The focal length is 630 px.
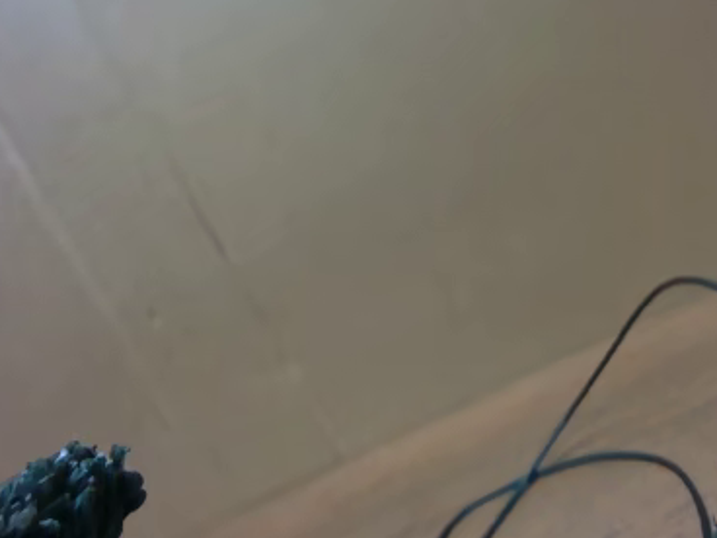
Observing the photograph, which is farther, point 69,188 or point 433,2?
point 69,188

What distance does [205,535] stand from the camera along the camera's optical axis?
0.700m

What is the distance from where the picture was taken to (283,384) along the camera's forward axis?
0.675m

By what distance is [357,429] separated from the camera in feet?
2.219

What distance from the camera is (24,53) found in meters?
0.624

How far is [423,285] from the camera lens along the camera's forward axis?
0.633 m

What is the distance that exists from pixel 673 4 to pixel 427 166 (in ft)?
0.889

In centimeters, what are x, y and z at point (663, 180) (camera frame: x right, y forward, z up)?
(29.6, 58.1, 8.6)

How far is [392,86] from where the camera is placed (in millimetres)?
591

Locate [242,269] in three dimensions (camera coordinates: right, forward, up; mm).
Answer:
(-113, 651, 0)

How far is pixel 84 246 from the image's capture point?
0.663 metres

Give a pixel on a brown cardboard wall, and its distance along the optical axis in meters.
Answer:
(394,154), 0.606 meters

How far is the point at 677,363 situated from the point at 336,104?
0.387 metres

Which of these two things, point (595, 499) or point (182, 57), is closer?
point (595, 499)

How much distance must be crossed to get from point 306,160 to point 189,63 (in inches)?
5.54

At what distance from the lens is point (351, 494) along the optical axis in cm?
61.6

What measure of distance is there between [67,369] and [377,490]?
35.0 centimetres

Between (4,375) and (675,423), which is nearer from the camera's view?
(675,423)
